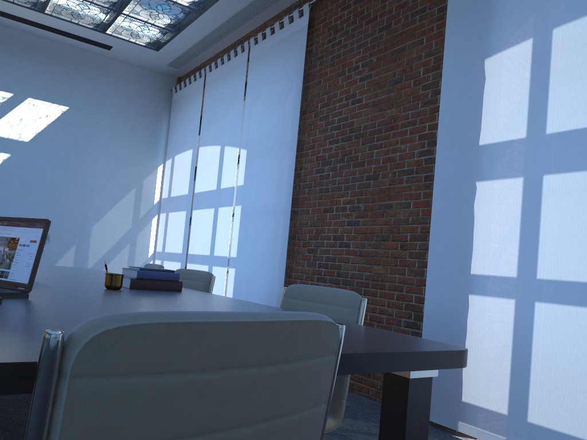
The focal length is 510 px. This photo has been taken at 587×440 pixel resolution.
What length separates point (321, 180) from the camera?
495 centimetres

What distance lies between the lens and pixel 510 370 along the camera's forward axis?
3074 mm

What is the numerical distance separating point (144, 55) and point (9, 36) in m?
1.81

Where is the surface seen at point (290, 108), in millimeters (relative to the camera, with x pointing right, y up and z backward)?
(-34, 1403, -5407)

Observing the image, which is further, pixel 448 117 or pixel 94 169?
pixel 94 169

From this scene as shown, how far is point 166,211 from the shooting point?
26.4 ft

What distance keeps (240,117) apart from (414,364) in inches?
214

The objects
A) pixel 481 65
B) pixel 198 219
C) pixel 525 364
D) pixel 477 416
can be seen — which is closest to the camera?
pixel 525 364

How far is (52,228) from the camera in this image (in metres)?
7.45

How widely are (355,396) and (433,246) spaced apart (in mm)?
1421

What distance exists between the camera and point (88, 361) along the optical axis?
602 millimetres

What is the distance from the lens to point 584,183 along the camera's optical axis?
2.83 meters

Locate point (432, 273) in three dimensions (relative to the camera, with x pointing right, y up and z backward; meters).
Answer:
(0.99, -0.24, -3.63)

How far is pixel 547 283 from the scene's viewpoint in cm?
295

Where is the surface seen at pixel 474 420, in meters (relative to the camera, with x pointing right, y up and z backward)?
(1.15, -1.15, -3.24)

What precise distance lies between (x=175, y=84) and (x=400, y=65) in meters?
5.28

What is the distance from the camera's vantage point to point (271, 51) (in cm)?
587

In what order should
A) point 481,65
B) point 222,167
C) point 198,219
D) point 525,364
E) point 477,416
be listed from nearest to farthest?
point 525,364 < point 477,416 < point 481,65 < point 222,167 < point 198,219

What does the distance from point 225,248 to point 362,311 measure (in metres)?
4.28

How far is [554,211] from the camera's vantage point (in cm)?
296

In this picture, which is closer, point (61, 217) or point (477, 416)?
point (477, 416)

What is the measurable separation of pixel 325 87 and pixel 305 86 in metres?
0.37
